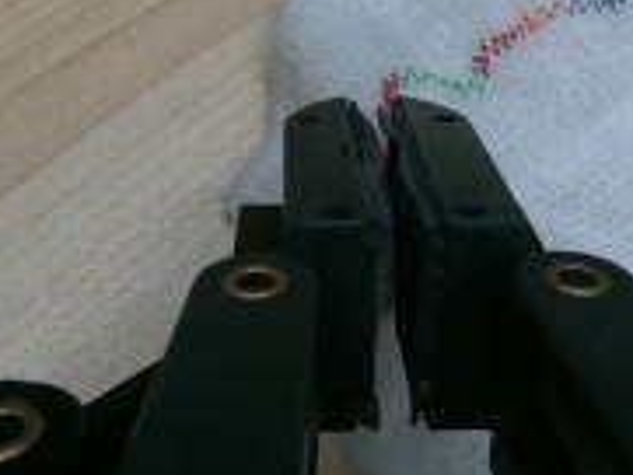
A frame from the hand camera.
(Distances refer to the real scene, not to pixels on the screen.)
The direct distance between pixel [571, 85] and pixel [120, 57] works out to 75 millimetres.
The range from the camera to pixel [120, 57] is 128 millimetres.
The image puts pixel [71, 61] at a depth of 127 millimetres.
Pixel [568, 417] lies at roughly 64 millimetres from the camera.
